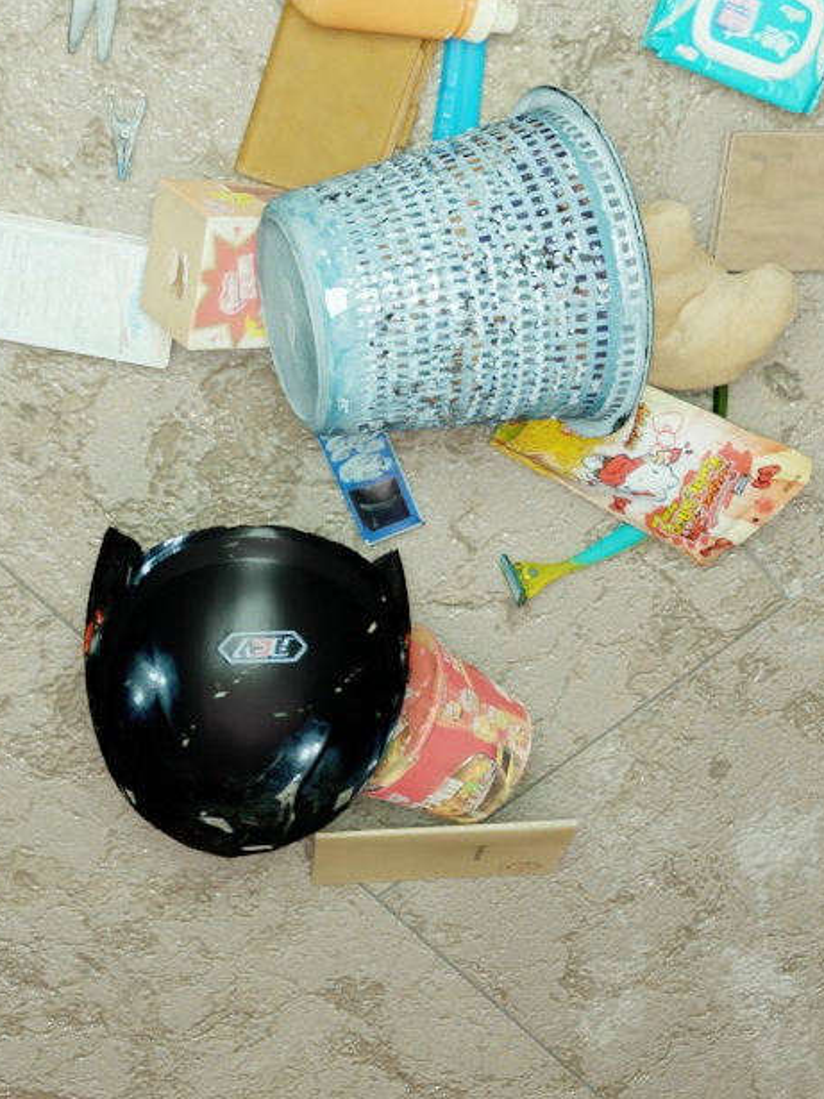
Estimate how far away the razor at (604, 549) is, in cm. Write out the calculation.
Opposite edges: (512, 597), (642, 530)
Physical size across the view ≈ 11.2 cm
Apparent size = sqrt((642 - 512)^2 + (597 - 530)^2) = 146 px
Focal length ≈ 1640 px
Depth = focal length * physical size / apparent size = 1640 * 11.2 / 146 = 125.8 cm
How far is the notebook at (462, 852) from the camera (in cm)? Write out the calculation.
Opposite edges: (312, 859), (568, 847)
Physical size across the view ≈ 20.9 cm
Apparent size = sqrt((568 - 312)^2 + (859 - 847)^2) = 256 px
Depth = focal length * physical size / apparent size = 1640 * 20.9 / 256 = 133.9 cm
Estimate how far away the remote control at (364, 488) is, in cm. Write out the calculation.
Opposite edges: (347, 435), (391, 536)
Physical size across the view ≈ 8.2 cm
Apparent size = sqrt((391 - 347)^2 + (536 - 435)^2) = 110 px
Depth = focal length * physical size / apparent size = 1640 * 8.2 / 110 = 122.3 cm
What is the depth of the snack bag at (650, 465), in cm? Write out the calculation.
Opposite edges: (509, 422), (734, 547)
Physical size across the view ≈ 18.6 cm
Apparent size = sqrt((734 - 509)^2 + (547 - 422)^2) = 257 px
Depth = focal length * physical size / apparent size = 1640 * 18.6 / 257 = 118.7 cm
